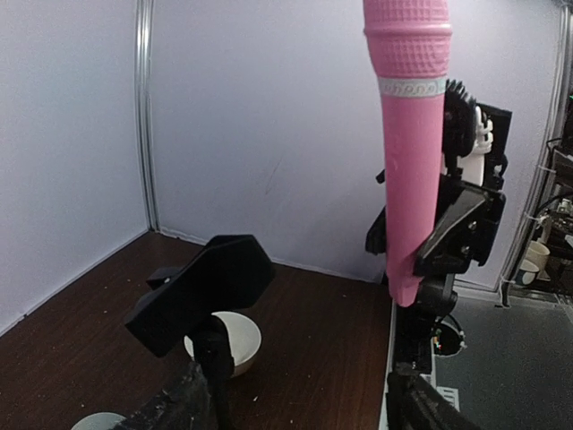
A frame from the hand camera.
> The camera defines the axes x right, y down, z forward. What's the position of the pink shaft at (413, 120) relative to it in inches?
(2.3, -2.0, 5.3)
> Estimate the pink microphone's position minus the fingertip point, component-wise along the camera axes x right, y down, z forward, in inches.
(1.9, -5.4, 0.5)
